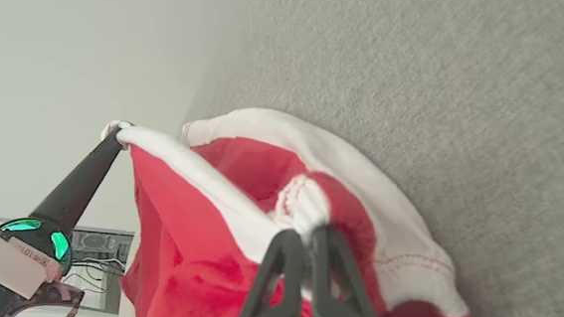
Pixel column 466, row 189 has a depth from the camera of 14.0 centimeters.
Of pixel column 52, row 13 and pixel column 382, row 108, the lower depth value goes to pixel column 382, row 108.
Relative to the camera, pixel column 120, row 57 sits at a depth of 77.3 centimeters.
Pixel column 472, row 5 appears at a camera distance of 15.7 centimeters.
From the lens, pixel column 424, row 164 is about 16.0 centimeters away.
